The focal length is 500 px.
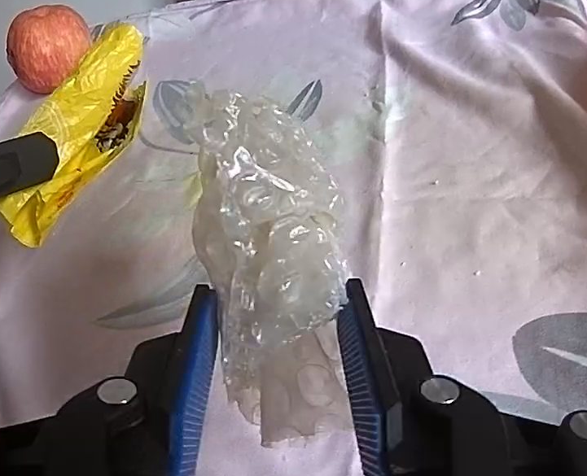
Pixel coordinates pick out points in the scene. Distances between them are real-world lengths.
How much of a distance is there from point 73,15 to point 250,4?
0.522 ft

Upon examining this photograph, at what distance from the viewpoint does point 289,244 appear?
0.113 meters

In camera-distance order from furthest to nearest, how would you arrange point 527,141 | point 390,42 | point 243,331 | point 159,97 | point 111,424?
point 159,97
point 390,42
point 527,141
point 243,331
point 111,424

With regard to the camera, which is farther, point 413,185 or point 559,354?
point 413,185

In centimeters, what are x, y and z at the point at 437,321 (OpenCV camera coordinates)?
(5.7, 3.4, 19.2)

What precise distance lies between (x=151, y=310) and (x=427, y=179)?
0.485 feet

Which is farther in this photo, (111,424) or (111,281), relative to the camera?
(111,281)

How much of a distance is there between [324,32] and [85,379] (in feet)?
0.945

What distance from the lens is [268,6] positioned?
386mm

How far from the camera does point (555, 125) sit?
23.2cm

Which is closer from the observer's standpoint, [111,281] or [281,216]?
[281,216]

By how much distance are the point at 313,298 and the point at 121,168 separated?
0.232 m

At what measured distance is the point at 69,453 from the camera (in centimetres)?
6.5

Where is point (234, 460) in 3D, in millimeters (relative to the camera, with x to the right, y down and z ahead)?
(-21, 83, 173)

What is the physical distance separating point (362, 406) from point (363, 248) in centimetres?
14.0

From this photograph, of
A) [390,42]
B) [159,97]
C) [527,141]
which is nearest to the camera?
[527,141]

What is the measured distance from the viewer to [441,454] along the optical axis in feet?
0.238

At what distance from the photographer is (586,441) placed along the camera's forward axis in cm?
6.6

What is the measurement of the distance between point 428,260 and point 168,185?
155 mm

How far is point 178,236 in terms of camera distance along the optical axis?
0.257m

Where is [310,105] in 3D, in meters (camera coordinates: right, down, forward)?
(0.011, -0.082, 0.303)

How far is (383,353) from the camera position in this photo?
9.4cm

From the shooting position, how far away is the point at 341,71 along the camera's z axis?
0.318 m
